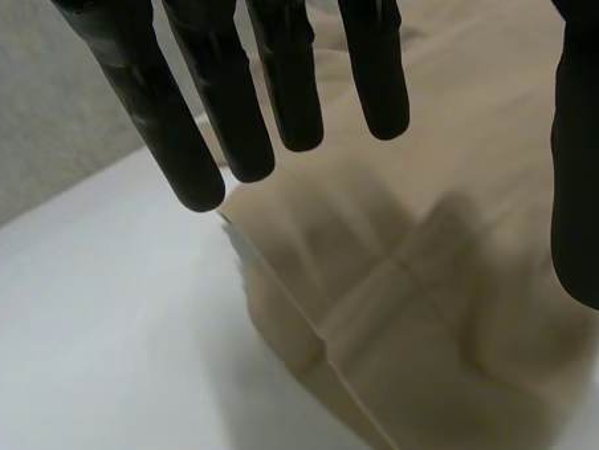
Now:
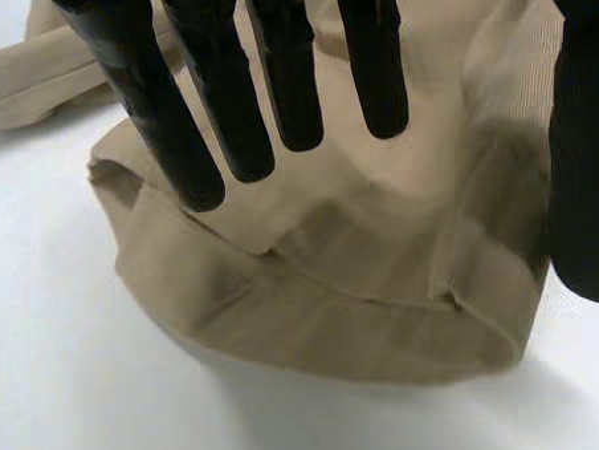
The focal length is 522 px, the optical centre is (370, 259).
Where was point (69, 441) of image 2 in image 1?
out of view
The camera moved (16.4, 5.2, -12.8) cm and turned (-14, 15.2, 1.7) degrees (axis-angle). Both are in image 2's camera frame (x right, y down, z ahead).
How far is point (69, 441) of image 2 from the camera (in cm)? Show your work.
In image 1: out of view, so can't triangulate
Estimated depth ≈ 19.5 cm
